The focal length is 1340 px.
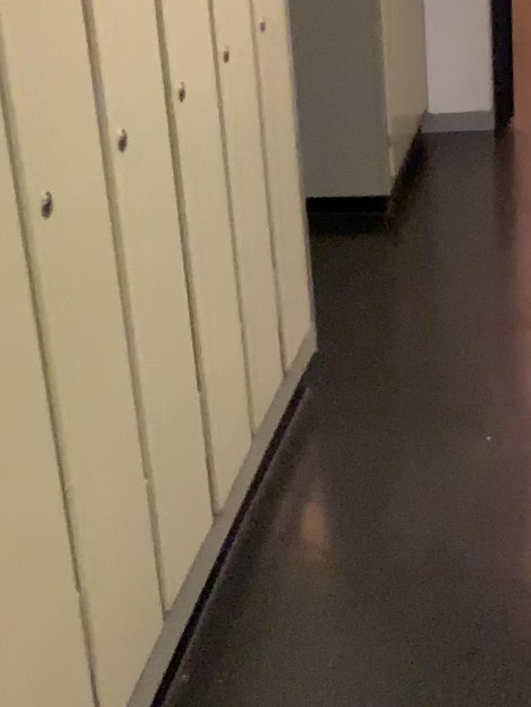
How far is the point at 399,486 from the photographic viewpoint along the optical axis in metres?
2.90

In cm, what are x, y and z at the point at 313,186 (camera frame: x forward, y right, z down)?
(468, 17, -59)

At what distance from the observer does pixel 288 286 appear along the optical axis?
308 cm

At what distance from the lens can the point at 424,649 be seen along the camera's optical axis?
2370 mm

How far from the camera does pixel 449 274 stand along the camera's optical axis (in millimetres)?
4058

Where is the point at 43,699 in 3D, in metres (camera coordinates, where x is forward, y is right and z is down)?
(1.71, -0.28, 0.44)

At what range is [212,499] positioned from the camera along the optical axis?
99.0 inches

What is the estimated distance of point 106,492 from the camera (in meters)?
1.93

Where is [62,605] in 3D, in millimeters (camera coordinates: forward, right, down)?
(1769, -266, 329)

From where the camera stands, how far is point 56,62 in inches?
67.7

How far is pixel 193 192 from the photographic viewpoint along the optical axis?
92.5 inches

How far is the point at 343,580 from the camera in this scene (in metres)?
2.59
